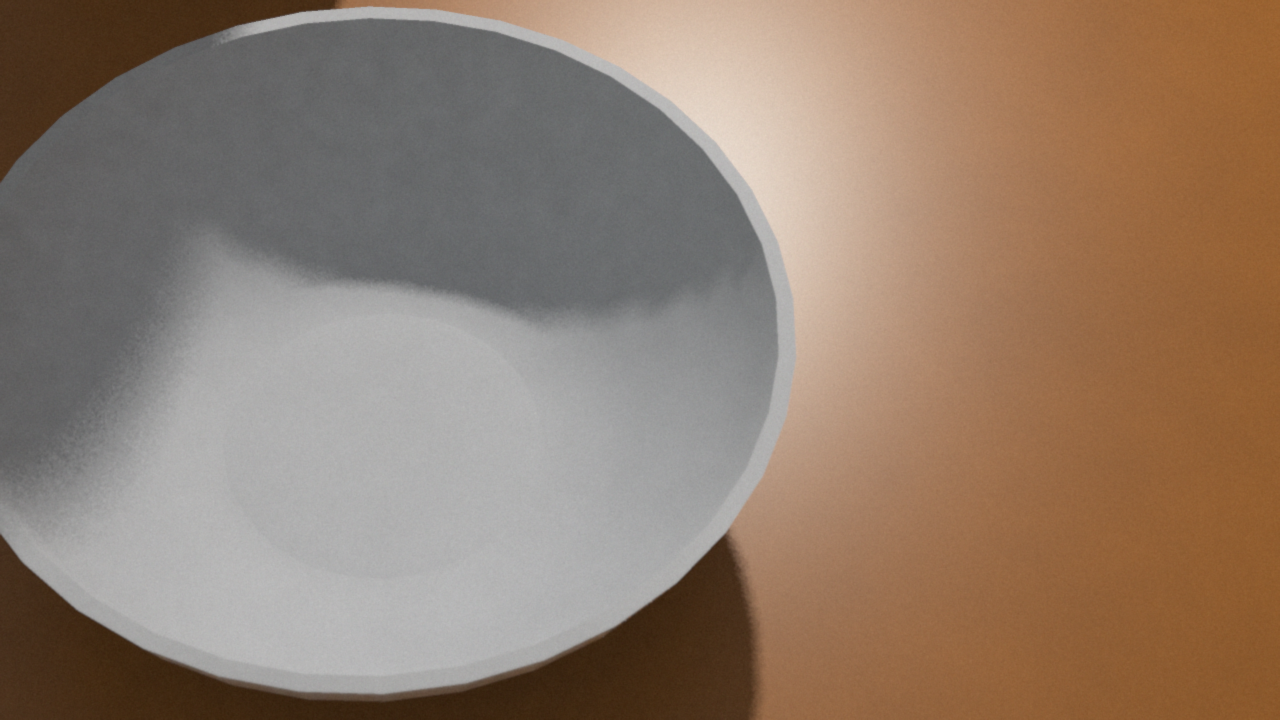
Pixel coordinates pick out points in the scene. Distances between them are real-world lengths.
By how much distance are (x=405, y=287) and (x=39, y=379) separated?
0.244 ft

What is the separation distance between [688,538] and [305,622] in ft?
0.229

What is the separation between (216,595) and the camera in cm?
37.1

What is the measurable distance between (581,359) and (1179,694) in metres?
0.125

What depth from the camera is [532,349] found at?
1.350ft

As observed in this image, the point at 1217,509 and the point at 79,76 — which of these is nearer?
the point at 1217,509

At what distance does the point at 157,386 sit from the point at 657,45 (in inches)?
5.37

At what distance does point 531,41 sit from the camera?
15.91 inches

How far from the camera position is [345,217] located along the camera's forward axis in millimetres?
418

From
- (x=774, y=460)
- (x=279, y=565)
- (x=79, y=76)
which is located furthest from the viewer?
(x=79, y=76)

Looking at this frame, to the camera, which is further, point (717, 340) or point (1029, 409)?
point (1029, 409)

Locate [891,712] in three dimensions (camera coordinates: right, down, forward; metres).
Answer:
(0.044, 0.062, 0.377)

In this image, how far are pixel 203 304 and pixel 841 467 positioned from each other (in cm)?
12.4

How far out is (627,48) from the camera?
46.5cm

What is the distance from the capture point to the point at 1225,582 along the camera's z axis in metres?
0.396

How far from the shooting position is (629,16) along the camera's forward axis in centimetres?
47.0

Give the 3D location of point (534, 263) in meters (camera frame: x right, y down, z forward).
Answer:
(-0.020, -0.019, 0.416)

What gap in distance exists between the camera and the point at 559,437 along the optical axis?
0.400m

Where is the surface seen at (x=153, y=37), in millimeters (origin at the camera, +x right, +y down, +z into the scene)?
(-103, -69, 458)

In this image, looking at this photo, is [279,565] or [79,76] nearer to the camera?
[279,565]

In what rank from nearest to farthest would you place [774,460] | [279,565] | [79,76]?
[279,565], [774,460], [79,76]

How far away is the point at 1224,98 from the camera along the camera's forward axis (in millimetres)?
467

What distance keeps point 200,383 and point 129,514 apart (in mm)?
35
